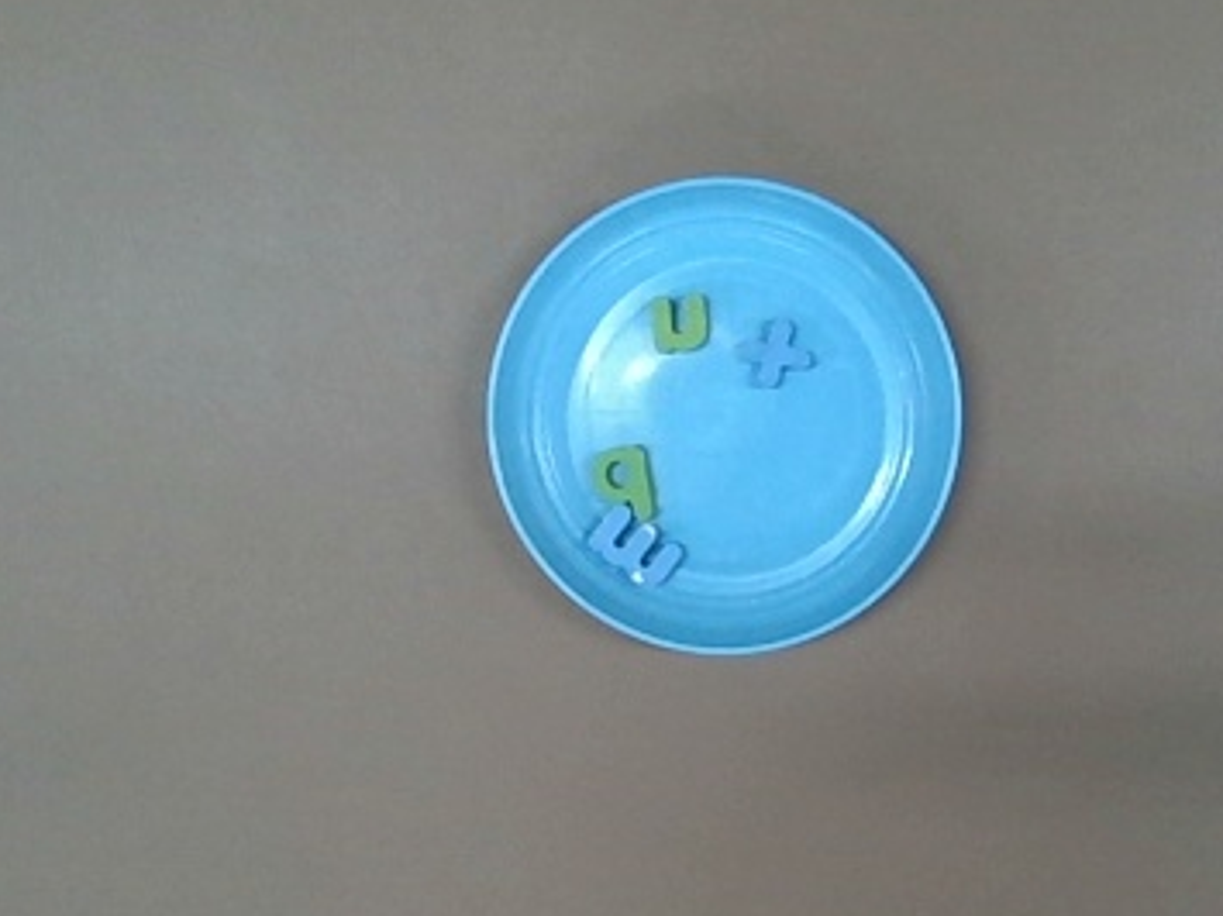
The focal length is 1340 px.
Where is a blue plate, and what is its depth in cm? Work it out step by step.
Pixel: (838, 549)
Edge pixels: (725, 180), (725, 656)
Size in the image = 656 − 180 = 476 px
Physical size ≈ 20.0 cm
Depth = focal length × physical size ÷ size in the image = 1340 × 20.0 ÷ 476 = 56.3 cm
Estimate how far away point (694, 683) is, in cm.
60.2
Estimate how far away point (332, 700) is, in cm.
60.1
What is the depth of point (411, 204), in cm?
57.1
